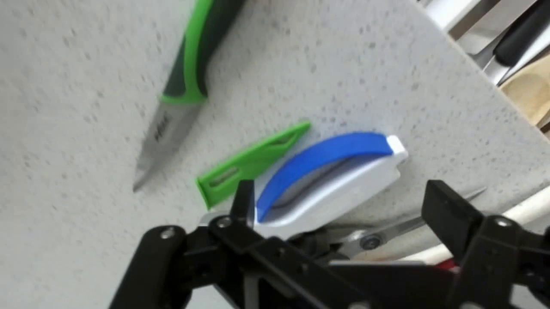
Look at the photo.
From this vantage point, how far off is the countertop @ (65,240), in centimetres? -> 26.2
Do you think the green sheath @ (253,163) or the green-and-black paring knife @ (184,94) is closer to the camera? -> green-and-black paring knife
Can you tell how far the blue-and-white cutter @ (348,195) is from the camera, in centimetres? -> 22.7
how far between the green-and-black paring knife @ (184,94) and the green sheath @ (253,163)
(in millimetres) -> 69
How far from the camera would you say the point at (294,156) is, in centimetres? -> 22.6
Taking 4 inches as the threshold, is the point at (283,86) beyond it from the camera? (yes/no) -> Yes
